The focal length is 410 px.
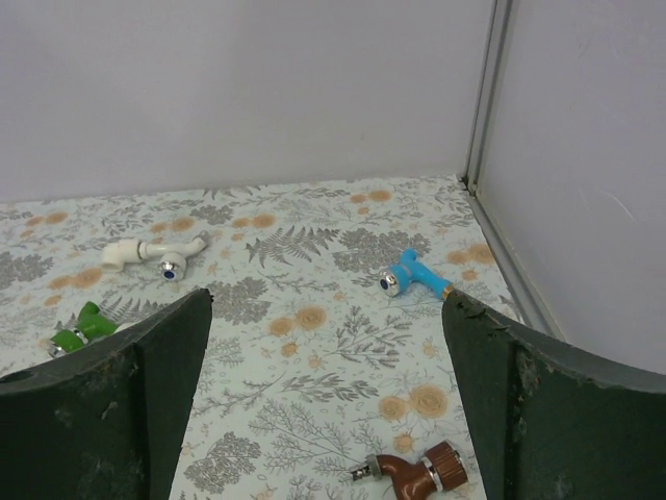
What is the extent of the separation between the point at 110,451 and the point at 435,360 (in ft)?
1.450

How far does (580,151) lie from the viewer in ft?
1.540

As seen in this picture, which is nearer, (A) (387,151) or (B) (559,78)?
(B) (559,78)

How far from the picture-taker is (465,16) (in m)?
0.632

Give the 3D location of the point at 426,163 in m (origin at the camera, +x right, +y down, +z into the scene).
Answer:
(0.185, -0.172, 0.794)

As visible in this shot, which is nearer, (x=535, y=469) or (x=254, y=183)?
(x=535, y=469)

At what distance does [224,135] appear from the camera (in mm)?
747

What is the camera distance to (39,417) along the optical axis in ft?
0.200

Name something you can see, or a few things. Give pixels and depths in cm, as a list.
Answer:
- green faucet [96, 325]: 52.1 cm

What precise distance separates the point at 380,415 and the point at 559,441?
1.263 ft

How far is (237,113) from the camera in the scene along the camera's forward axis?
720 millimetres

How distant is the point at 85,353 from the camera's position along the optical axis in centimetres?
9.0

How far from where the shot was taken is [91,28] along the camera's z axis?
62.4 centimetres

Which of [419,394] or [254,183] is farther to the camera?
[254,183]

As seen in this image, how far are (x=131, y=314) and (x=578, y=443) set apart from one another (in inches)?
23.40

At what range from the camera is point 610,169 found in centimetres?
42.1

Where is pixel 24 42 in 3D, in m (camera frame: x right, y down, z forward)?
(-0.481, -0.328, 0.634)

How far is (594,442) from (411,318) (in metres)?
0.471
